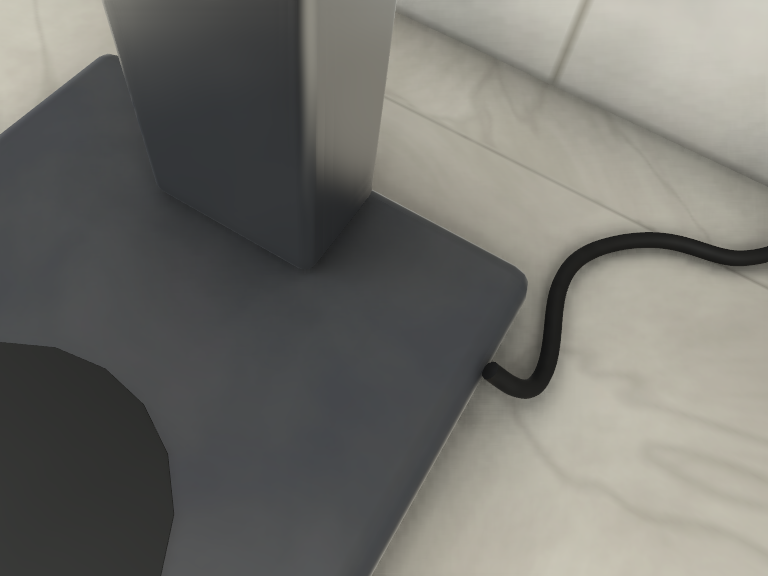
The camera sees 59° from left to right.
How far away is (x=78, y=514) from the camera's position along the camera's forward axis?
0.17 meters

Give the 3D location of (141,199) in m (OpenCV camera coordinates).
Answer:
(-0.077, -0.028, 0.216)

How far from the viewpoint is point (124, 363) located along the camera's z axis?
7.38 inches

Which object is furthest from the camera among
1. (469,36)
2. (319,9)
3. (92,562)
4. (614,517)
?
(469,36)

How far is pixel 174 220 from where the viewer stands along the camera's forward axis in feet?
0.70

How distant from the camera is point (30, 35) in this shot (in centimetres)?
28.2

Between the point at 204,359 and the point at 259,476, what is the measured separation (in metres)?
0.04

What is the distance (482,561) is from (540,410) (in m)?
0.05

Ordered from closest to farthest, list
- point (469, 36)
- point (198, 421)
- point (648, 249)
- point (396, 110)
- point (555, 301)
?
point (198, 421) < point (555, 301) < point (648, 249) < point (396, 110) < point (469, 36)

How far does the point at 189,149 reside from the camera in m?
0.19

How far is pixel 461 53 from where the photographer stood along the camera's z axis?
303 millimetres

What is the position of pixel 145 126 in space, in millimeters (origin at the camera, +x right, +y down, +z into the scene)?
(-67, -45, 189)

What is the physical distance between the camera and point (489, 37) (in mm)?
297

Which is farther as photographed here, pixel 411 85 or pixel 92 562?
pixel 411 85

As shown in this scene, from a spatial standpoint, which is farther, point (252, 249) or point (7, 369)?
point (252, 249)

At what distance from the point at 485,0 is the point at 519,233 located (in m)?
0.10

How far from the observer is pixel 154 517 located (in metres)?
0.17

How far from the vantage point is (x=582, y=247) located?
9.76 inches

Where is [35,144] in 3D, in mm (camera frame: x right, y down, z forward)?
(-115, -47, 223)

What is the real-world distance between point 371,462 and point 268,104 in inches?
3.74

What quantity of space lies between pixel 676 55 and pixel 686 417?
0.14 m

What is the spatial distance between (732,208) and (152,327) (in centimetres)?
22.5

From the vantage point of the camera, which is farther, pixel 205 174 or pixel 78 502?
pixel 205 174
